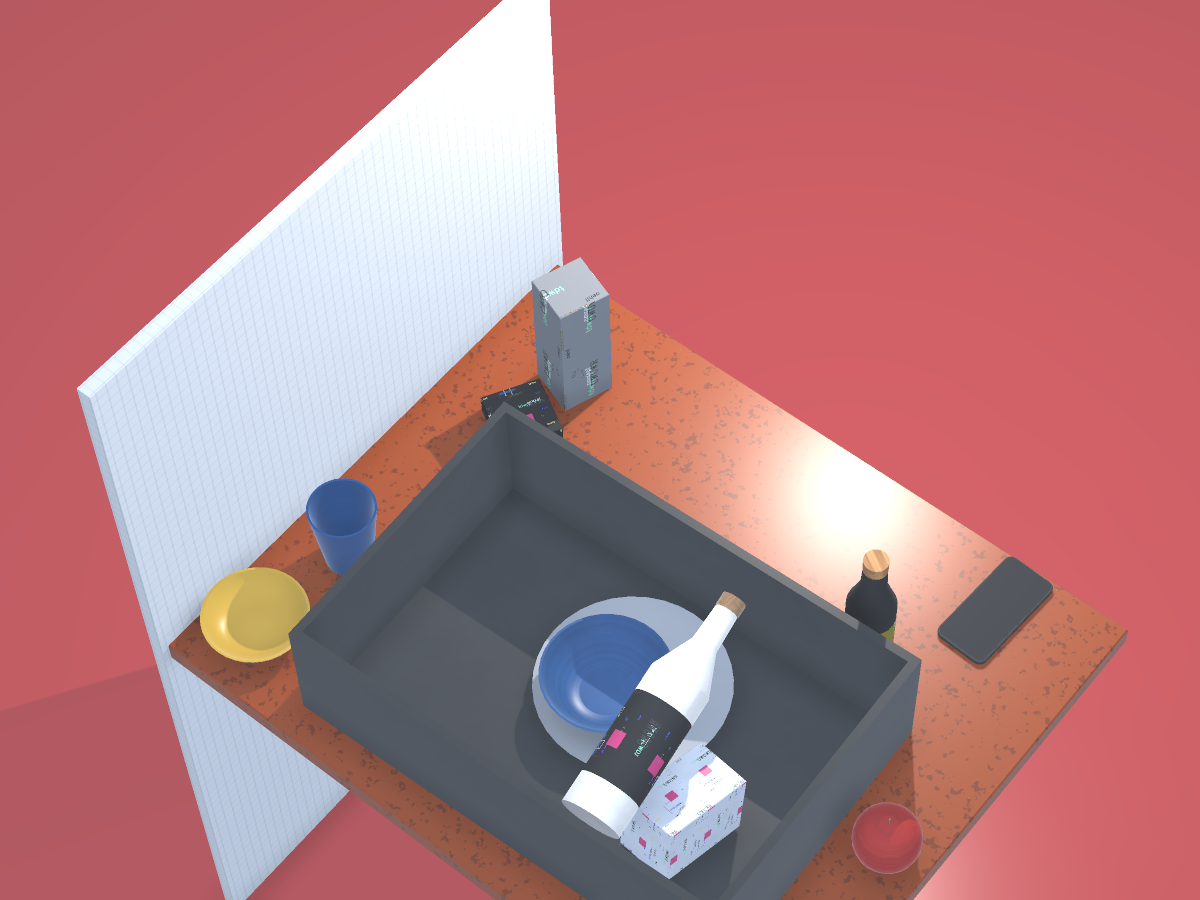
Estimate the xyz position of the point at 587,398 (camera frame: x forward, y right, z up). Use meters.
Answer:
(3.776, -0.016, 0.065)

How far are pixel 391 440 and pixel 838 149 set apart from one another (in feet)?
4.722

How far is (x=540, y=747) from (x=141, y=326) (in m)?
1.527

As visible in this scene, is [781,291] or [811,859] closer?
[811,859]

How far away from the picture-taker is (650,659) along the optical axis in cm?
353.5

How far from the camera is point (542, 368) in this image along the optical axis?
12.373ft

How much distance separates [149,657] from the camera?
442.2 cm

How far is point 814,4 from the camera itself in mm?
5115

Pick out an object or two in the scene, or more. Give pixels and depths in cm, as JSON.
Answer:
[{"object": "bowl", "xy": [597, 668], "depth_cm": 354.9}, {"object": "bottle", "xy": [650, 727], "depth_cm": 329.5}]

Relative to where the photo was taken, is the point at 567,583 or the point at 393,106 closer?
the point at 393,106

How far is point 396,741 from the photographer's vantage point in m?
3.424

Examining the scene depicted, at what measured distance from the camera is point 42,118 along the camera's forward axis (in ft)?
16.431

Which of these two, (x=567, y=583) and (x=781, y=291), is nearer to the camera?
(x=567, y=583)

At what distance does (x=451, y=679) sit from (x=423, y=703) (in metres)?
0.046

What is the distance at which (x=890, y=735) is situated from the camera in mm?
3426

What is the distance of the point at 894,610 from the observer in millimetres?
3433

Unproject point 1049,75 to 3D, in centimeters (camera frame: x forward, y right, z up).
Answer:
(501.5, 75.7, 63.1)

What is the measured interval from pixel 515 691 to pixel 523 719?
39 millimetres
